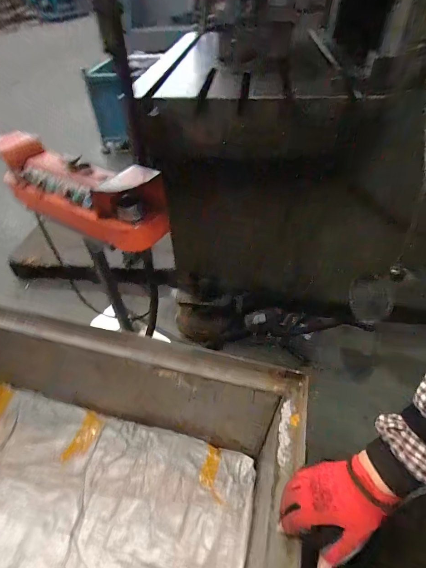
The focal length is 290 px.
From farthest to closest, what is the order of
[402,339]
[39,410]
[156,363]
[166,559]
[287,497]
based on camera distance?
[402,339] > [39,410] > [166,559] > [156,363] > [287,497]

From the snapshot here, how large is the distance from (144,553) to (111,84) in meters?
1.210

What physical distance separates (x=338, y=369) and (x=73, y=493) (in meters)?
1.031

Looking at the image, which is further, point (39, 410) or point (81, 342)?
point (39, 410)

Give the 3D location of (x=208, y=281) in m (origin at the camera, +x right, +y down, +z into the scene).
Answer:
(-0.024, -0.012, 1.316)

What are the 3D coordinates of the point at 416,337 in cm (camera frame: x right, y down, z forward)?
(83.5, 22.1, 123.9)

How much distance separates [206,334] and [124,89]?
0.994 m

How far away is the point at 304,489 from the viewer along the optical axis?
0.397 meters

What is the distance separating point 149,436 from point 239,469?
0.960 ft

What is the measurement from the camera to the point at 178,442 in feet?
2.978

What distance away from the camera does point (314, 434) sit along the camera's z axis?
43.15 inches

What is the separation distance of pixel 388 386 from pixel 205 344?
756 millimetres

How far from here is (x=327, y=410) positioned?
109.7 cm

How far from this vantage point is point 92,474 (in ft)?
2.835

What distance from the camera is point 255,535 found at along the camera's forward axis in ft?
2.235

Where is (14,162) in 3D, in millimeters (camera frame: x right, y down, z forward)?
(-532, -325, 768)

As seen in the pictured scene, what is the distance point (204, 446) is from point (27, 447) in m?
0.555

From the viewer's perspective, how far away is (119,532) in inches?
30.97

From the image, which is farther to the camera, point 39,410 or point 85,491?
point 39,410

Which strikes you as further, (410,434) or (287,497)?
(287,497)

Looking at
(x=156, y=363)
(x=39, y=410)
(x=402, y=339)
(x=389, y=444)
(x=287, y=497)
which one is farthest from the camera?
(x=402, y=339)

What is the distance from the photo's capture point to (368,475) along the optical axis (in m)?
0.357

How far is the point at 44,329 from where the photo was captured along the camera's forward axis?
0.665 meters
